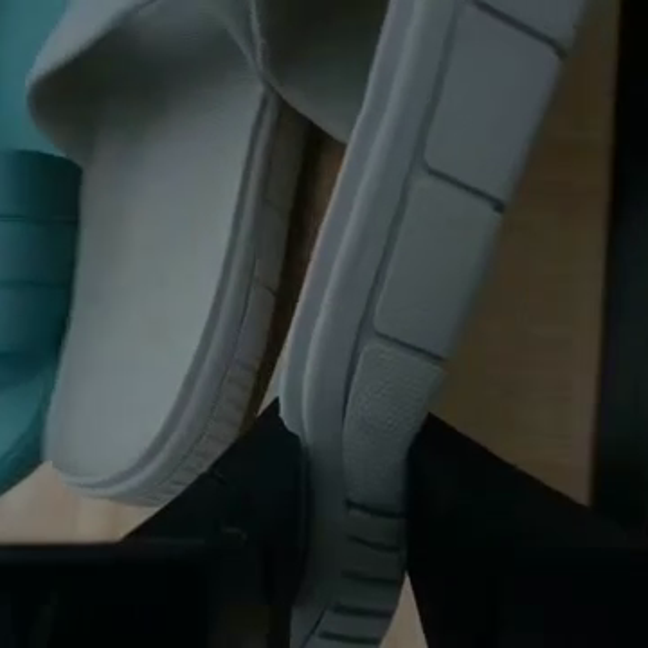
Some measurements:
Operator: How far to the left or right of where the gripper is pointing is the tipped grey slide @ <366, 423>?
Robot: Right: 1 millimetre
